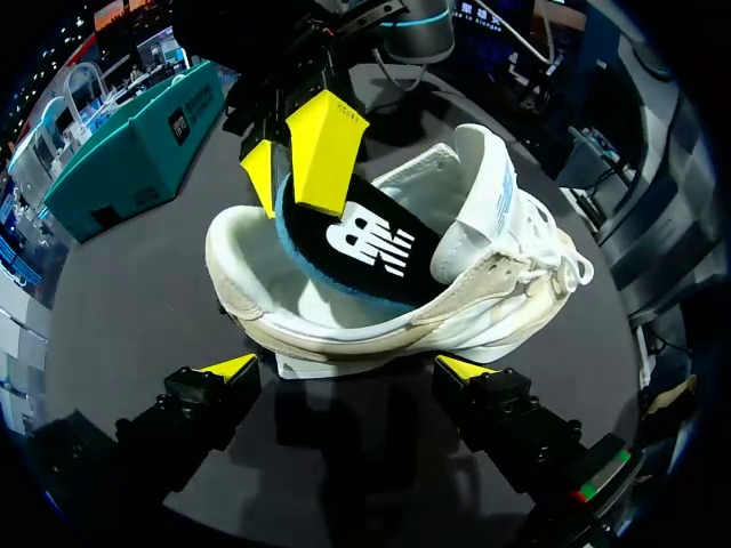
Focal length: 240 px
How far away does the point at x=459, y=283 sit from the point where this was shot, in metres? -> Approx. 0.082 metres
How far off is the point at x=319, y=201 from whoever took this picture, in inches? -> Approx. 3.0 inches
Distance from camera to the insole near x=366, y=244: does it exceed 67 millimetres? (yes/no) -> Yes
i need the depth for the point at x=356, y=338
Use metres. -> Approx. 0.095 metres
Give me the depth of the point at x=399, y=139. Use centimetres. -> Approx. 31.4 centimetres
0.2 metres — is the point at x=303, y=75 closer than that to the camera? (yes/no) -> Yes
